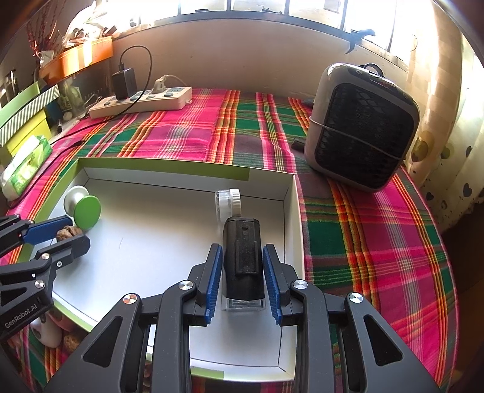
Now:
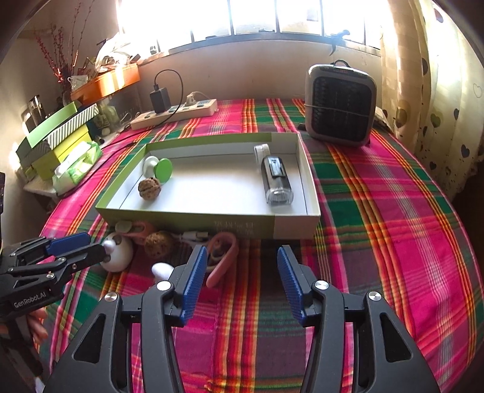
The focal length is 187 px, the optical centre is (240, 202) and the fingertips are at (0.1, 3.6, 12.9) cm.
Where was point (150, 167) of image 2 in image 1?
[73, 204]
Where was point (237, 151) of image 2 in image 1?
[195, 186]
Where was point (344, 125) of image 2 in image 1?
[362, 163]
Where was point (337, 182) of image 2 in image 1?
[337, 263]
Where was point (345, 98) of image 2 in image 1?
[374, 125]
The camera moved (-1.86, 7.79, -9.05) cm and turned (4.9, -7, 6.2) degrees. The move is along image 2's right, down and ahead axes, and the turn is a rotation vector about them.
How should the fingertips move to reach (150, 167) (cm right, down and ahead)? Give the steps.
Same point in image 1: (73, 204)
Lens distortion: too large to triangulate
Depth ≈ 23.2 cm
Right of the camera ≈ -12.3 cm
Down from the camera ≈ -4.8 cm
Offset = (right, down, depth) - fingertips = (-12.3, -4.8, 23.2) - (0.1, 3.6, 12.9) = (-12.4, -8.4, 10.3) cm
If I closed now, would that point be between the fingertips? no
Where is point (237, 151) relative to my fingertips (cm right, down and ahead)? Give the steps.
Same point in image 1: (195, 186)
Lens distortion: small
Corrected for the turn = (195, 186) rotated by (-4.9, 7, -6.2) degrees = (218, 206)
Shift in y = 206 - 151 = 55 px
Pixels from centre = 206 - 202 = 4 px
Depth = (focal length · move down - pixels from centre · move ahead) / shift = (187 · 7.79 - 4 · (-9.05)) / 55 = (1456.73 - (-36.2)) / 55 = 1492.93 / 55 = 27.1 cm
Right of the camera ≈ -0.5 cm
Down from the camera ≈ -7.7 cm
Offset = (right, down, depth) - fingertips = (-0.5, -7.7, 27.1) - (0.1, 3.6, 12.9) = (-0.6, -11.3, 14.2) cm
If I closed now, would that point be between the fingertips? no
